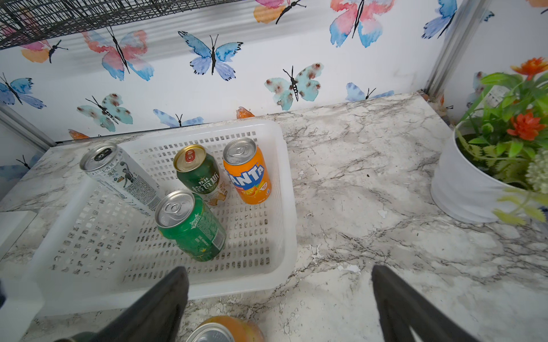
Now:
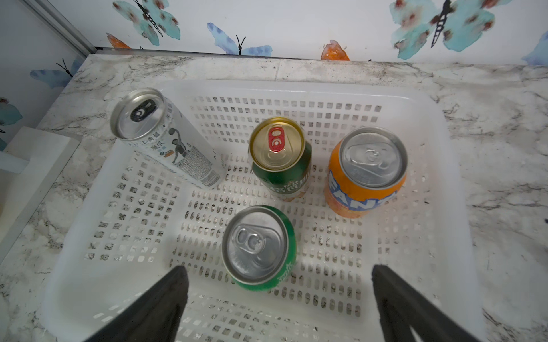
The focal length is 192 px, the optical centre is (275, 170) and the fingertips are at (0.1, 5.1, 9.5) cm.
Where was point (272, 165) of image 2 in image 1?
[187, 169]
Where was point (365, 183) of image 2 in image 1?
[238, 163]
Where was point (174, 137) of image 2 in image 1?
[124, 167]
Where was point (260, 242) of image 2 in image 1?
[178, 206]
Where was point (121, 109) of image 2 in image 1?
[88, 156]
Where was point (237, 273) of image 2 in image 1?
[164, 225]
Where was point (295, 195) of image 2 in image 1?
[216, 196]
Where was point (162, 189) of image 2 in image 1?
[117, 219]
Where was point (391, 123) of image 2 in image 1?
[263, 139]
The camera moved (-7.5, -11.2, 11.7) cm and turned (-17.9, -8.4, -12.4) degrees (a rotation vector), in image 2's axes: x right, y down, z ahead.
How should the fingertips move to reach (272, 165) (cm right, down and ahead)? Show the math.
Match in image 1: (187, 169)
Lens distortion: small
Corrected for the turn = (187, 169) rotated by (17.9, 8.4, 12.4) degrees = (223, 92)
Shift in y = 92 - 165 = -73 px
Pixels from centre = 92 - 170 = -78 px
Depth = (focal length * move down - pixels from centre * move ahead) / shift = (192 * (-11.2) - (-78) * 11.7) / (-73) = (-2150.4 - (-912.6)) / (-73) = -1237.8 / (-73) = 17.0 cm
Right of the camera = (x - centre x) * depth / focal length = (272 - 275) * 17.0 / 192 = -0.3 cm
Down from the camera = (y - centre y) * depth / focal length = (165 - 170) * 17.0 / 192 = -0.4 cm
Offset = (right, down, depth) - fingertips = (-0.3, -0.4, 17.0) - (0.1, 5.1, 9.5) = (-0.4, -5.5, 7.5) cm
Is that point where the fingertips would close? no
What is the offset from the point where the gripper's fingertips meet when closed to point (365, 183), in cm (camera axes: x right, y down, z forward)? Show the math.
Match in image 1: (238, 163)
Lens distortion: small
Corrected for the turn = (238, 163) rotated by (17.9, 8.4, 12.4) degrees = (274, 96)
Shift in x = 274 - 365 = -91 px
Pixels from centre = 274 - 275 = -1 px
Depth = (focal length * move right - pixels from centre * move ahead) / shift = (192 * (-7.5) - (-1) * 11.7) / (-91) = (-1440 - (-11.7)) / (-91) = -1428.3 / (-91) = 15.7 cm
Right of the camera = (x - centre x) * depth / focal length = (365 - 275) * 15.7 / 192 = 7.4 cm
Down from the camera = (y - centre y) * depth / focal length = (183 - 170) * 15.7 / 192 = 1.1 cm
Offset = (right, down, depth) - fingertips = (7.4, 1.1, 15.7) - (0.1, 5.1, 9.5) = (7.3, -4.0, 6.2) cm
Is that point where the fingertips would close? no
